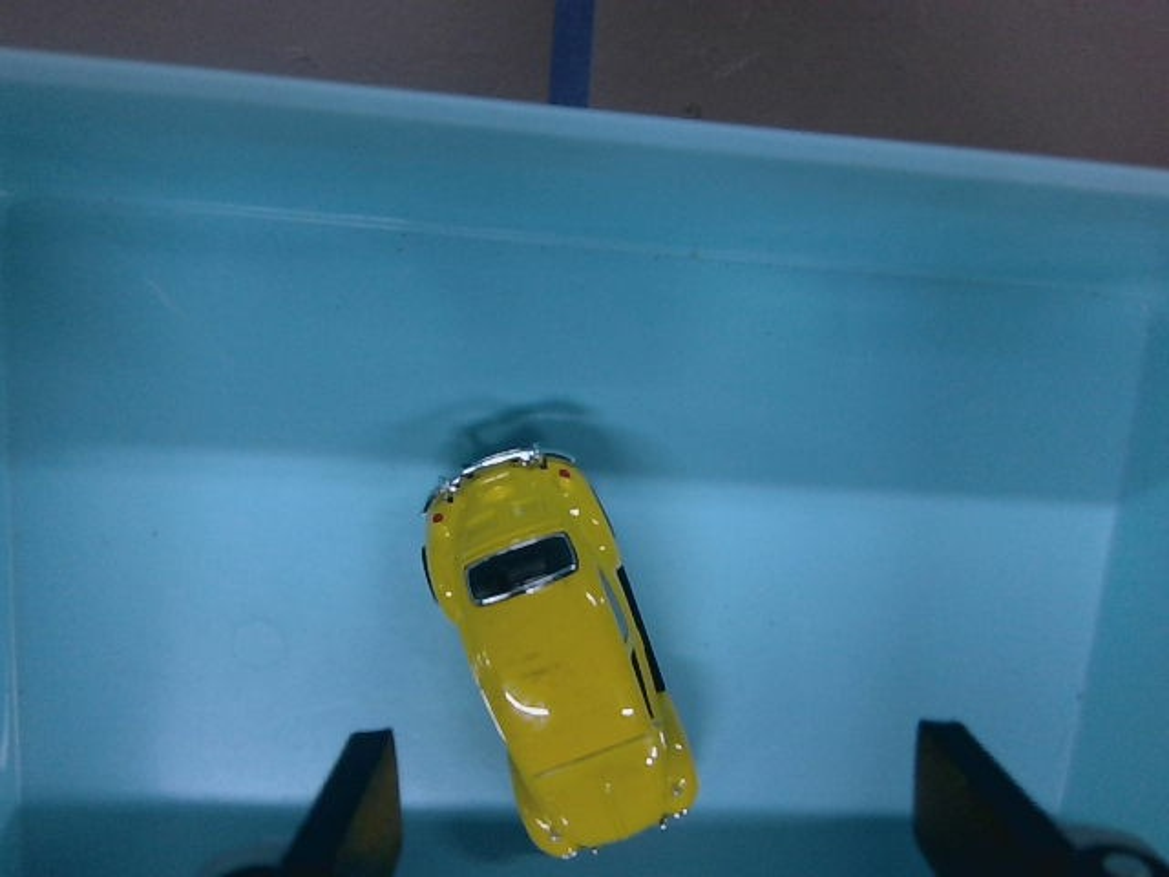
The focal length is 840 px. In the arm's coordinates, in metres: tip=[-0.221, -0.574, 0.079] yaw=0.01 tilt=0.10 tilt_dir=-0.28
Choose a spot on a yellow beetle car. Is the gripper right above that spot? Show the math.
Yellow beetle car: at (521, 558)
Going straight down, the gripper lands at: (626, 673)
Error right in the picture ≈ -0.024 m
Error up in the picture ≈ 0.028 m
Picture right, in the arm's axes = (cos(yaw), sin(yaw)) = (cos(0.01), sin(0.01)) = (1.000, 0.010)
Picture up, in the arm's axes = (-sin(yaw), cos(yaw)) = (-0.010, 1.000)
Move = error right · picture right + error up · picture up = -0.024 · (1.000, 0.010) + 0.028 · (-0.010, 1.000) = (-0.024, 0.028) m
Goal = tip + move = (-0.221, -0.574) + (-0.024, 0.028) = (-0.245, -0.546) m
Distance to move = √((-0.024)² + 0.028²) = 0.037 m
Lined up (within 0.02 m)? 0.037 ≥ 0.02, so no
